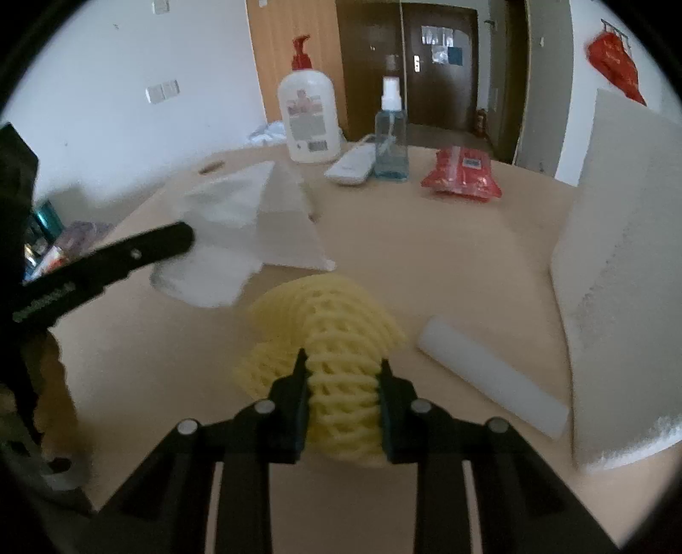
Find a white foam tube. Give the pixel, then the depth in millimeters. Answer in JSON. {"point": [489, 379], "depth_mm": 123}
